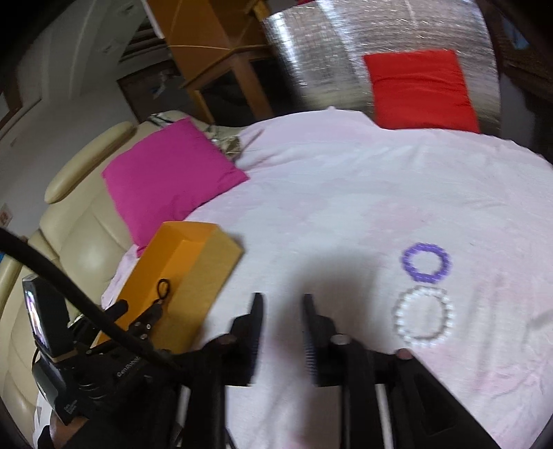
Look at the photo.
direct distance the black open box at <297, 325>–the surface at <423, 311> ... Not in view.
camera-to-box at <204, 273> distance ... 26 centimeters.
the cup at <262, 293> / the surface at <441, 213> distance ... No cup in this image.
